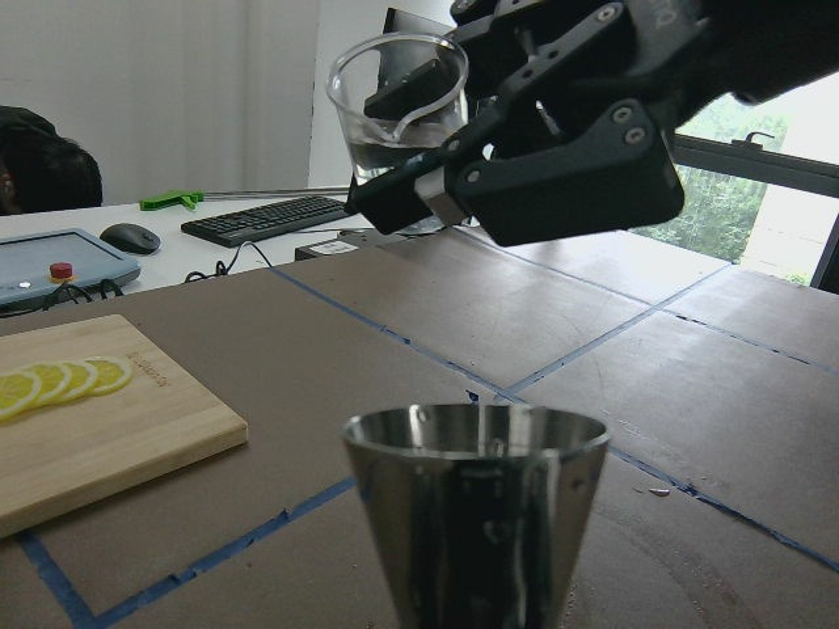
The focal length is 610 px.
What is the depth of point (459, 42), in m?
0.218
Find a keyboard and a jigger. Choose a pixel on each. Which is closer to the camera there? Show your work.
Keyboard: at (266, 222), depth ≈ 130.4 cm
Jigger: at (476, 492), depth ≈ 12.3 cm
Depths: 12.3 < 130.4
Closer: jigger
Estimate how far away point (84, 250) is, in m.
0.990
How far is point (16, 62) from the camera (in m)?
2.142
